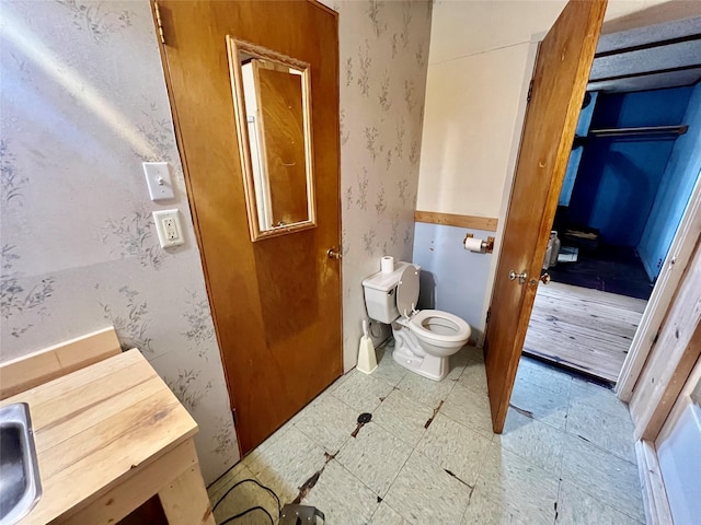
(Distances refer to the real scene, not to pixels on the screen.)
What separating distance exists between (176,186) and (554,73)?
1.54 m

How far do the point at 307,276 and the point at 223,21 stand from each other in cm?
101

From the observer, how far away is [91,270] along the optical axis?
0.78 meters

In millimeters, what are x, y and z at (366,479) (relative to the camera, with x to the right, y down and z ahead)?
(71, 968, 1246)

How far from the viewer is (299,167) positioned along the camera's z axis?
1269 millimetres

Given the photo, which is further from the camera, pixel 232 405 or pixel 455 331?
pixel 455 331

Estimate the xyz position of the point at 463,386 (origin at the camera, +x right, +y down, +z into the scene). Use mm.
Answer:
(718, 788, 1773)

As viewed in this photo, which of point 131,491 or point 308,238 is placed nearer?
point 131,491

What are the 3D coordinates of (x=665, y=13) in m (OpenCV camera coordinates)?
(1.38, -1.09, 1.23)

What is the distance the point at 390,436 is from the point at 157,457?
1170 mm

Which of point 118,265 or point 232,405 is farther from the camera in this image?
point 232,405

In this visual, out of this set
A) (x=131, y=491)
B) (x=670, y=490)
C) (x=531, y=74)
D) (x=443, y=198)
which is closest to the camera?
(x=131, y=491)

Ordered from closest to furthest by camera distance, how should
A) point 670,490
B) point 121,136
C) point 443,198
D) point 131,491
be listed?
point 131,491 → point 121,136 → point 670,490 → point 443,198

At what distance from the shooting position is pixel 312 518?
1.10 meters

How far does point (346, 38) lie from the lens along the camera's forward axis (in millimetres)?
1319

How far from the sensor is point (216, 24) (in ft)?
2.91

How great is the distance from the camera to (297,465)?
51.5 inches

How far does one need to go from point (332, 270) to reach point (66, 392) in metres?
1.09

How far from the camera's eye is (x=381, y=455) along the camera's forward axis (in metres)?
1.35

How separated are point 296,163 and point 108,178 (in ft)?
2.21

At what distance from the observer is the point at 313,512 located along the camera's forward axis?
3.69 ft

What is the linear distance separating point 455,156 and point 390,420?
1709 mm

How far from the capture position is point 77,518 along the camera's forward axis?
0.49 metres
